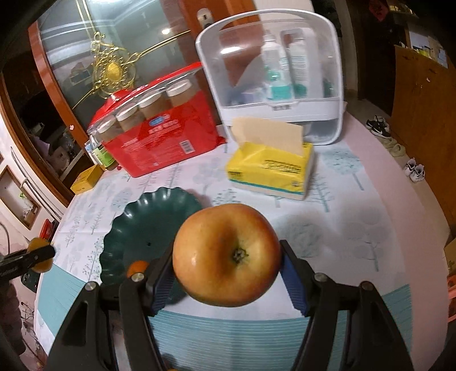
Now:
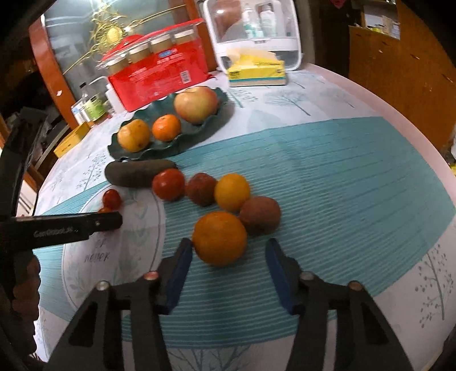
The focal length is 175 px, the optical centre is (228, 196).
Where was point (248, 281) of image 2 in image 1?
out of view
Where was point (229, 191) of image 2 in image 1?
out of view
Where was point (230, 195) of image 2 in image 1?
out of view
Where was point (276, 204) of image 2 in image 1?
out of view
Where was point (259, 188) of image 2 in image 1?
out of view
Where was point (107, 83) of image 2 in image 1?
hidden
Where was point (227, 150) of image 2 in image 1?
[187, 331]
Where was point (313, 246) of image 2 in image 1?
out of view
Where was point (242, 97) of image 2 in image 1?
hidden
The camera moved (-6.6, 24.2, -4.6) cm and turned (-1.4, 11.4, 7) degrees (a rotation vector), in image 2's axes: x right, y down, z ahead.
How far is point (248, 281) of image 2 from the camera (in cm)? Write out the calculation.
Same point in image 1: out of view, so can't triangulate
Depth ≈ 12.0 cm
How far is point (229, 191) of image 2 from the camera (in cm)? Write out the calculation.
Same point in image 1: out of view, so can't triangulate
Depth ≈ 14.1 cm
